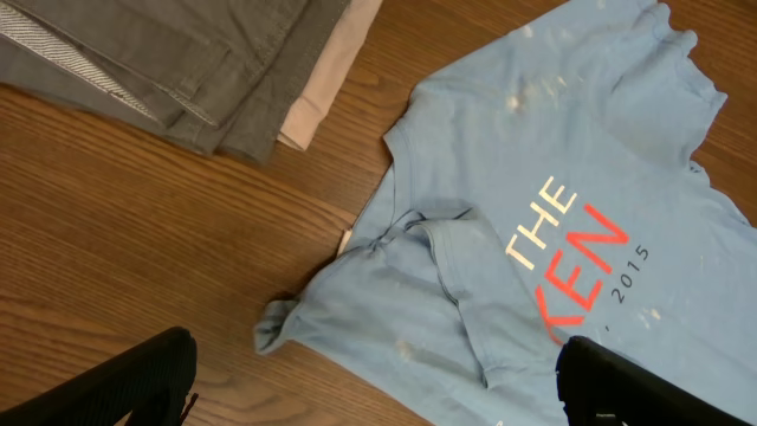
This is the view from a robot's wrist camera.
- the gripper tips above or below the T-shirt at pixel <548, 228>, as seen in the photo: below
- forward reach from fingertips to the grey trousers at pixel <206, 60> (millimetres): 198
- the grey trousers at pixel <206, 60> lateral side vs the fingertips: left
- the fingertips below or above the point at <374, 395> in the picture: above
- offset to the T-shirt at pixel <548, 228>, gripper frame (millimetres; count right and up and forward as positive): 158, -98, 246
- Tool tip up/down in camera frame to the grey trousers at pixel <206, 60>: up
